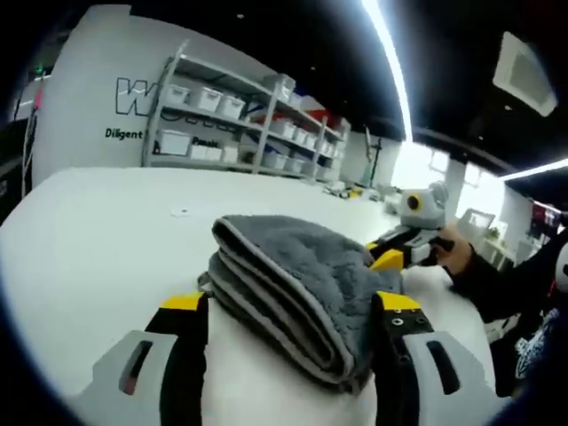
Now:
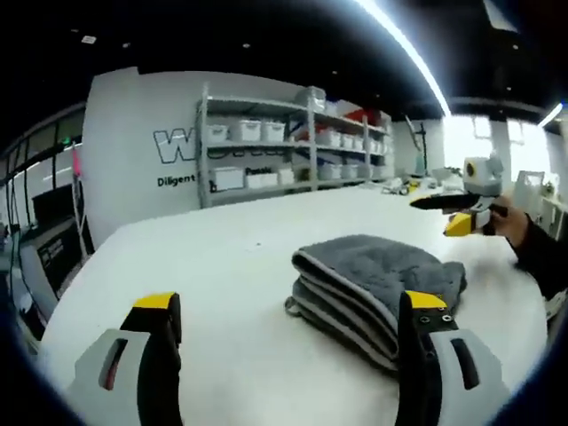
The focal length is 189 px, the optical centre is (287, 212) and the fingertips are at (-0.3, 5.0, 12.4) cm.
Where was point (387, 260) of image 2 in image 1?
[321, 250]
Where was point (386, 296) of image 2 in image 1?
[319, 291]
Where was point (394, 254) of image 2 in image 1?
[330, 245]
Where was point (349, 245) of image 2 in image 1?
[280, 225]
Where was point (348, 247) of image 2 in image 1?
[279, 226]
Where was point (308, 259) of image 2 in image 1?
[231, 230]
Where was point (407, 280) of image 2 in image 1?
[341, 277]
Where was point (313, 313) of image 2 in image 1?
[228, 295]
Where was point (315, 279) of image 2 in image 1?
[236, 255]
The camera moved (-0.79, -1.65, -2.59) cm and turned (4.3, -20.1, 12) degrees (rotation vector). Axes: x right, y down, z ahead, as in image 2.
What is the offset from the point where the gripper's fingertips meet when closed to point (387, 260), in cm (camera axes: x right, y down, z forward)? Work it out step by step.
Same point in image 1: (321, 250)
Lens distortion: too large to triangulate
Depth: about 18.6 cm
Right of the camera: about 11.3 cm
Down from the camera: about 5.4 cm
From the fingertips = (right, down, depth) - fingertips = (11.3, 5.4, 18.6) - (-0.3, 5.0, 12.4) = (11.6, 0.4, 6.2) cm
Between the fingers? no
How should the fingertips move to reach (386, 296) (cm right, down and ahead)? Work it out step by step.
Same point in image 1: (319, 291)
Lens distortion: too large to triangulate
Depth: about 12.9 cm
Right of the camera: about 8.2 cm
Down from the camera: about 7.0 cm
From the fingertips = (right, down, depth) - fingertips = (8.2, 7.0, 12.9) - (-0.3, 5.0, 12.4) = (8.5, 2.0, 0.5) cm
Between the fingers? no
